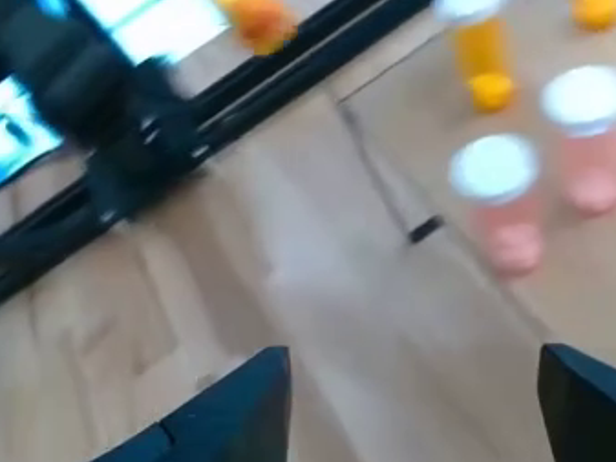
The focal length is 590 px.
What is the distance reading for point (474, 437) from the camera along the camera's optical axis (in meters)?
0.350

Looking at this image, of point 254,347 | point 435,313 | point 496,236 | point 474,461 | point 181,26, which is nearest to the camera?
point 496,236

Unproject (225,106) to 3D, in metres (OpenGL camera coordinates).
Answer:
(-0.083, 0.127, -0.631)

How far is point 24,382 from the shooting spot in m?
0.542

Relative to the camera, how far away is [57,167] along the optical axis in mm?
709

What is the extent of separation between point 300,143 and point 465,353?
0.878 feet

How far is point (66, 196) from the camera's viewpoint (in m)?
0.639

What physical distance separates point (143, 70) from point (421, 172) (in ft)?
1.599

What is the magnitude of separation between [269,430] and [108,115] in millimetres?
513

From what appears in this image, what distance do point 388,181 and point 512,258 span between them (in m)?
0.269

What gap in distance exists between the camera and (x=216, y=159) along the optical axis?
0.603m

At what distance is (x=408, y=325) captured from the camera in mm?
412

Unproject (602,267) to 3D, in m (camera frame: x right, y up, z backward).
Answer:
(0.117, -0.014, -0.225)

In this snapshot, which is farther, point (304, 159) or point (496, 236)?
point (304, 159)

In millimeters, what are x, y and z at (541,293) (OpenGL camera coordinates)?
(95, -25, -231)

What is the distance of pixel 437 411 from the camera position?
0.368m

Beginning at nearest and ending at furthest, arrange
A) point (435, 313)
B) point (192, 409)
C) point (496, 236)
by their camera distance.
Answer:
point (192, 409) → point (496, 236) → point (435, 313)

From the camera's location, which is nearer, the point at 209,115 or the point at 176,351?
the point at 176,351

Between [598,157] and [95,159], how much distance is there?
50.9cm

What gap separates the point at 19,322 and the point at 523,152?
1.761 feet

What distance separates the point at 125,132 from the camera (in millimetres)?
572

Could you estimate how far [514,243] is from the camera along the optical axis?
0.730ft

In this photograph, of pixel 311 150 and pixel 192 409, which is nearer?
pixel 192 409
